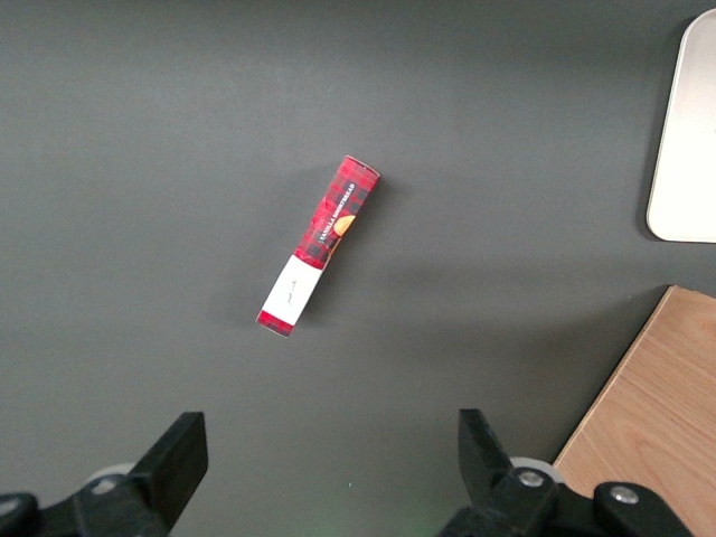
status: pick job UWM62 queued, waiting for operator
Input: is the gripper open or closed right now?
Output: the gripper is open, with a wide gap between its two black fingers.
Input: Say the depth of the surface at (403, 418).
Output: 62.0 centimetres
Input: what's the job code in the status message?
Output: it's UWM62
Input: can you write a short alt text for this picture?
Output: a red tartan and white packet lies on a plain grey surface, with black gripper fingers, a wooden corner and a white rounded object at the edges.
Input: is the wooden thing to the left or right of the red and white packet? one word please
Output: right
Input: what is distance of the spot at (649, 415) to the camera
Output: 51.8 centimetres
